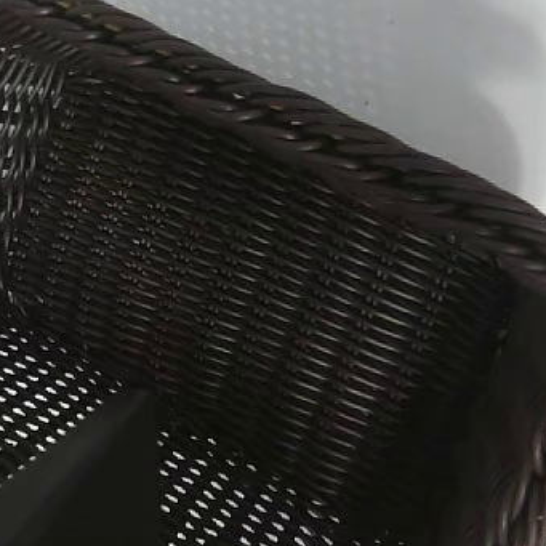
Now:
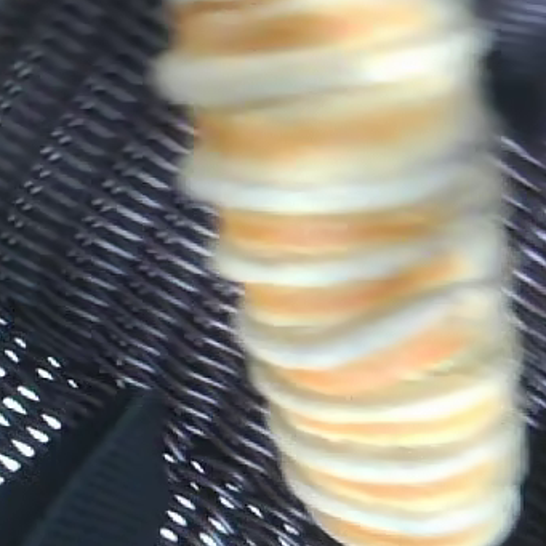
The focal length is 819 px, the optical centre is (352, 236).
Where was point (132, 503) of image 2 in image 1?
on the gripper
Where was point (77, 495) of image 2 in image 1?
on the gripper
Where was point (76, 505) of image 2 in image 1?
on the gripper
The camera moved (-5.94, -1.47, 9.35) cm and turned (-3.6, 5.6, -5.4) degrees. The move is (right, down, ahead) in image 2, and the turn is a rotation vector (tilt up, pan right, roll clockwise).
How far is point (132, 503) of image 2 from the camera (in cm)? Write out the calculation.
Same point in image 1: it moves with the camera, so can't triangulate
Depth by eye ~ 10.7 cm
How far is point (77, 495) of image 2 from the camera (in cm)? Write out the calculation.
Same point in image 1: it moves with the camera, so can't triangulate
Depth by eye ~ 9.0 cm
